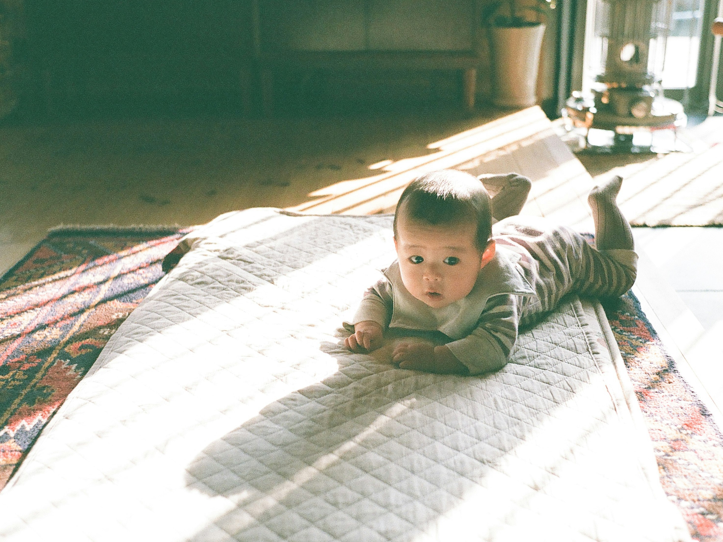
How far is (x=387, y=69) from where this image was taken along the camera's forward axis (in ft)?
13.2

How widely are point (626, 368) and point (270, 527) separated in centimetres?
80

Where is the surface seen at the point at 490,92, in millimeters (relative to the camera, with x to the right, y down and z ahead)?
(737, -1026, 4357)

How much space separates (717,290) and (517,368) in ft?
2.77

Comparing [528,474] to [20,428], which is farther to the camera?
[20,428]

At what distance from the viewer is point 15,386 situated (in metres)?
1.55

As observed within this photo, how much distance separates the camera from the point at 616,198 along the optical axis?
2.17 metres

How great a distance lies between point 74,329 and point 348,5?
2694 millimetres

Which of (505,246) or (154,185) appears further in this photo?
(154,185)

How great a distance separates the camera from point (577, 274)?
66.4 inches

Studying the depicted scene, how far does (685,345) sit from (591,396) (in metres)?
0.41

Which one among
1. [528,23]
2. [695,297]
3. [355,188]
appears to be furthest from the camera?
[528,23]

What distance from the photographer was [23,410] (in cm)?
147

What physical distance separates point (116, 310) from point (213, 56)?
2.43 m

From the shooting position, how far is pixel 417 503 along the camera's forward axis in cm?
109

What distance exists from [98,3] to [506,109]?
2202 millimetres

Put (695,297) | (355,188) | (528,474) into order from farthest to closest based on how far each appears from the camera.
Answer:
(355,188) → (695,297) → (528,474)

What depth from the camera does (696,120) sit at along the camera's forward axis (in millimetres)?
3996

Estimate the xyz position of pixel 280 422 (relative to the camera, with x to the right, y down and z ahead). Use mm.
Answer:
(-136, 255, 1296)

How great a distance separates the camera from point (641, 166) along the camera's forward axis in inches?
125

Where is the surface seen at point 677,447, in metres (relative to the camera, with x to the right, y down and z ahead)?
(0.53, 0.29, 1.26)

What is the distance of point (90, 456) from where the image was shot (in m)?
1.23

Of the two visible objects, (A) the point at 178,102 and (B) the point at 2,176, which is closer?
(B) the point at 2,176
